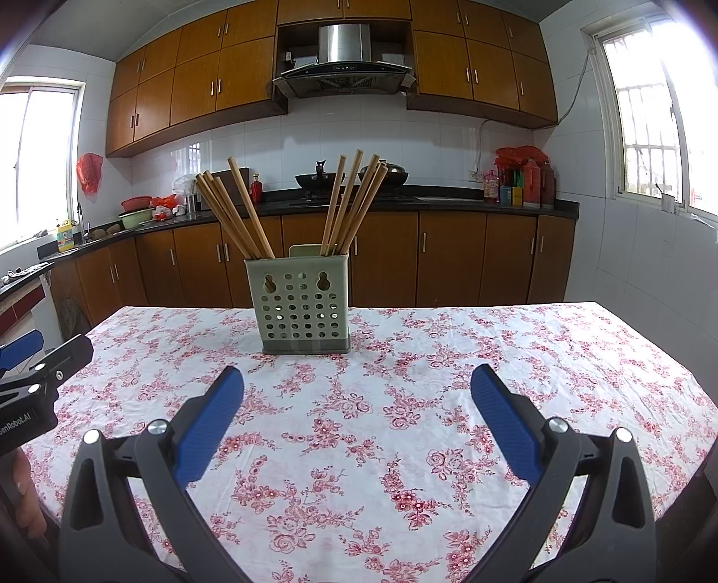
### Who's closer to the camera, point column 573, row 371 or point column 480, row 298?
point column 573, row 371

### Depth-wise, how much farther is point column 495, row 250 than the holder located at column 301, row 305, in m?
1.14

### Would you say point column 500, row 148 is behind point column 504, row 254, depth-wise, from the camera's view?
yes

### how far away is point column 495, row 250 from the holder located at column 301, row 305
Answer in m.
1.48

